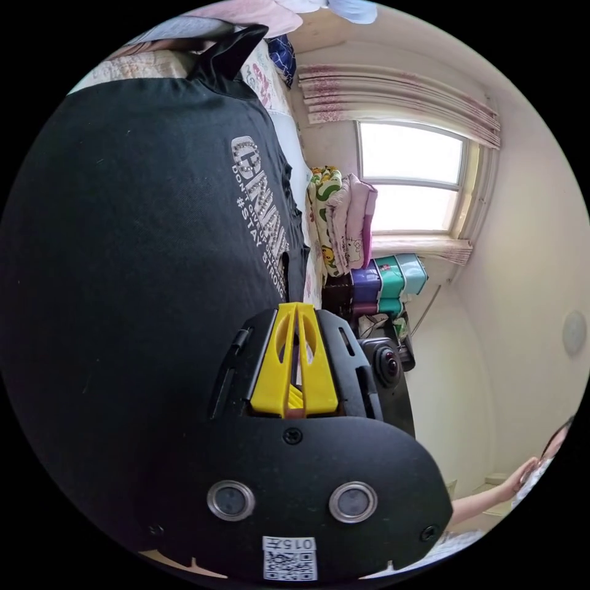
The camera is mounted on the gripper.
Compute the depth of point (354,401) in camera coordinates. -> 6.1 cm
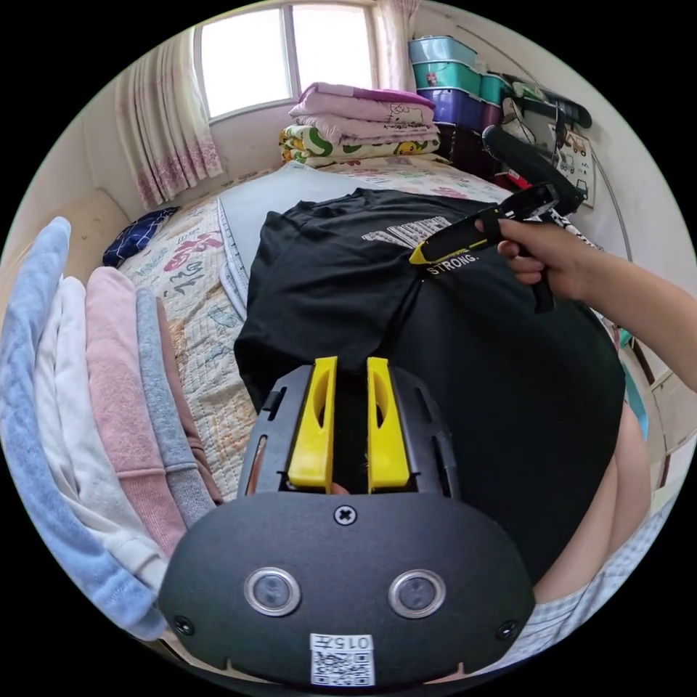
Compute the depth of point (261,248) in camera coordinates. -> 31.6 cm
